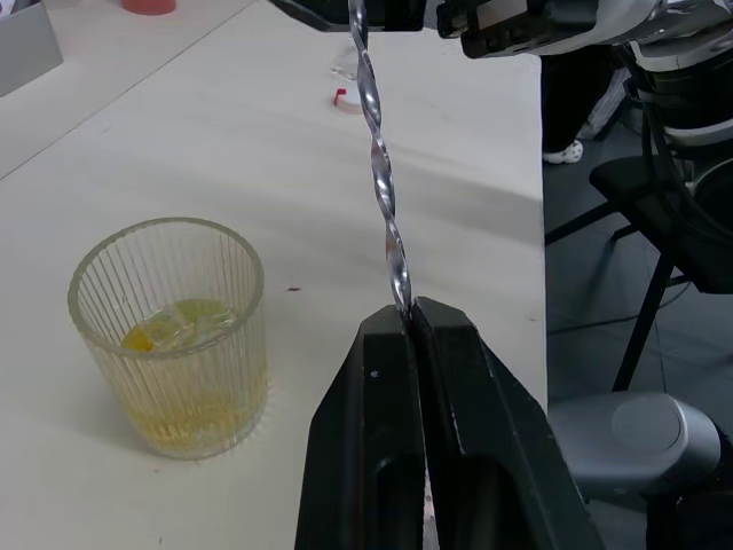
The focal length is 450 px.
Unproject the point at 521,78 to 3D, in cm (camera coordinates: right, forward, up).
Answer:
(19.0, 54.3, 24.0)

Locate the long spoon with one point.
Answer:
(378, 172)

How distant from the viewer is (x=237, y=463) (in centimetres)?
21.9

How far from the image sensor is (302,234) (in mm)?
322

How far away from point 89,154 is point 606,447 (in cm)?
47.3

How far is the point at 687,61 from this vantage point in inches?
9.55

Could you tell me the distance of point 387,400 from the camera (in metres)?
0.063

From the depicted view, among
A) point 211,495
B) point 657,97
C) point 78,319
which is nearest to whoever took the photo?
point 78,319

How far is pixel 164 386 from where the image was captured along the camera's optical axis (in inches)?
6.71

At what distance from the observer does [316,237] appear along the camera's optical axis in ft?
1.054

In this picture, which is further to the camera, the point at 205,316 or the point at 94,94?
the point at 94,94

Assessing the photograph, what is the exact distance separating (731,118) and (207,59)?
0.453 metres

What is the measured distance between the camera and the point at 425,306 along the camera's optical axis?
8.4 centimetres

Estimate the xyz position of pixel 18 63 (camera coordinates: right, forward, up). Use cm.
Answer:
(-29.6, 38.3, 18.2)

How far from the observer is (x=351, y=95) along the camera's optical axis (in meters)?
0.440

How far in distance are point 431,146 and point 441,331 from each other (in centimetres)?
37.4

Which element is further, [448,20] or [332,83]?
[332,83]

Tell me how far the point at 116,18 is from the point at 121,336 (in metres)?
0.476
